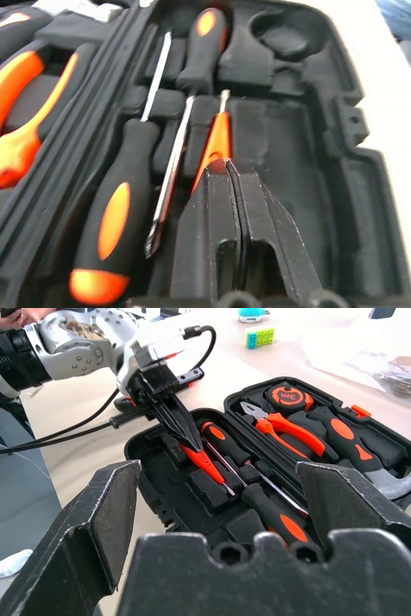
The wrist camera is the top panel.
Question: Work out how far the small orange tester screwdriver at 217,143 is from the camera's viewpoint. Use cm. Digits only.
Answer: 12.1

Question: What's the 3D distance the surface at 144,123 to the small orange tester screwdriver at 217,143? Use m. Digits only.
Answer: 0.038

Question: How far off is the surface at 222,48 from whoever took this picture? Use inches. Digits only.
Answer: 6.7

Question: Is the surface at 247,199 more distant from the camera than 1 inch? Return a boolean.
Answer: True

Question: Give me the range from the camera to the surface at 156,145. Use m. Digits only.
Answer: 0.124

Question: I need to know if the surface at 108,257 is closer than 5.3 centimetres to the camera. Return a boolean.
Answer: False

